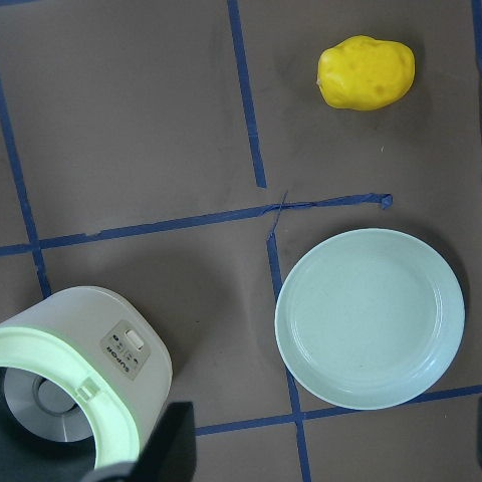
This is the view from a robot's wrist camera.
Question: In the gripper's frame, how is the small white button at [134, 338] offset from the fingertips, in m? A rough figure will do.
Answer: 0.16 to the left, 0.06 down and 0.26 forward

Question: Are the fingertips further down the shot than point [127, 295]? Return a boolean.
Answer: true

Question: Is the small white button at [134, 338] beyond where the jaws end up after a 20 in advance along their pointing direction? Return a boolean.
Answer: false

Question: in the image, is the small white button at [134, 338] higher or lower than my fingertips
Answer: higher

